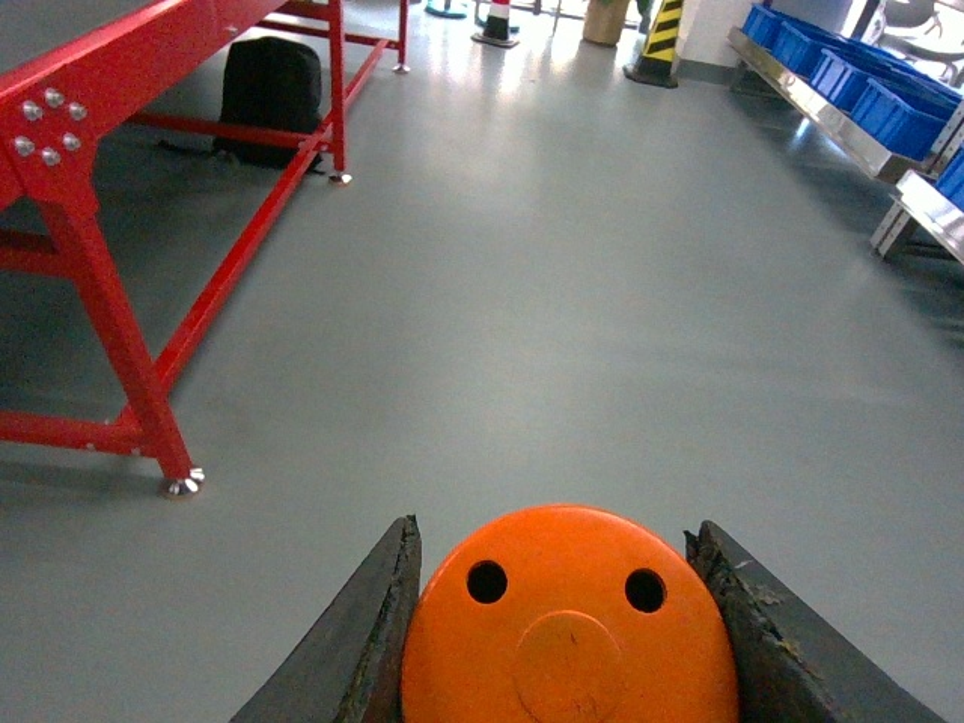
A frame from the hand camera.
Q: How long is it, the crate located at (906,128)?
A: 36.5 centimetres
Q: which is deeper the crate located at (906,128) or the orange cap
A: the crate
